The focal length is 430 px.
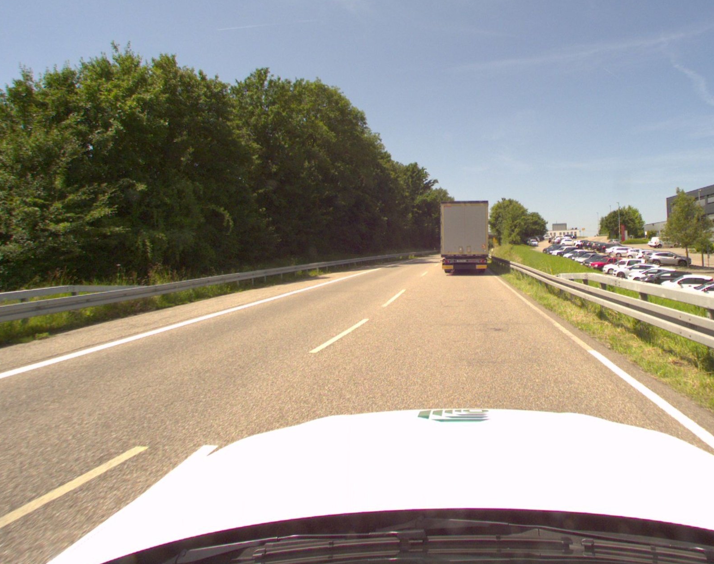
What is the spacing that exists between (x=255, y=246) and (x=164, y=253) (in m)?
8.67

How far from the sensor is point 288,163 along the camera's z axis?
32386mm

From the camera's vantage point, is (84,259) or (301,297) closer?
(301,297)

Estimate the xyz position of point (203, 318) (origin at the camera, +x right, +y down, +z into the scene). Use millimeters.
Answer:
(-3378, 791, 11118)

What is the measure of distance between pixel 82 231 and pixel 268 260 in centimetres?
1576

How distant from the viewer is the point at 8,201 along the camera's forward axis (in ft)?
57.9

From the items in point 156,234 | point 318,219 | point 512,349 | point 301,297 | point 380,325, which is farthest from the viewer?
point 318,219

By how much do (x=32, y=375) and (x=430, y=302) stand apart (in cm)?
818

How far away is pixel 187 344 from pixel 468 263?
1844 cm

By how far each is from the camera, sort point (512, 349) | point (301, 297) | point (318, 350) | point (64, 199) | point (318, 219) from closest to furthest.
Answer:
point (512, 349) < point (318, 350) < point (301, 297) < point (64, 199) < point (318, 219)

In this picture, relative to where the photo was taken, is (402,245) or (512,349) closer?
(512,349)

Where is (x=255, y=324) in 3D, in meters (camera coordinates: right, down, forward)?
(-2.00, 0.84, 9.87)

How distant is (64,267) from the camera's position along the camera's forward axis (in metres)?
17.4

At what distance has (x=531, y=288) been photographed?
14270mm

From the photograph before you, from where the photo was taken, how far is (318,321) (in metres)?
9.60

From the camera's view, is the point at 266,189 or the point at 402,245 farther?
the point at 402,245

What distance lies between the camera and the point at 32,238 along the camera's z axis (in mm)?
16742

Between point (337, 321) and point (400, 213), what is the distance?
65786 millimetres

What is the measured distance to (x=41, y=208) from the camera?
17479 millimetres

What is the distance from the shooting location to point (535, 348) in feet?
20.2

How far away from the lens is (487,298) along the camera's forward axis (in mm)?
12631

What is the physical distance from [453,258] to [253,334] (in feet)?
57.8

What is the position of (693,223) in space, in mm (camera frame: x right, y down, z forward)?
(34511, -5700, 38498)
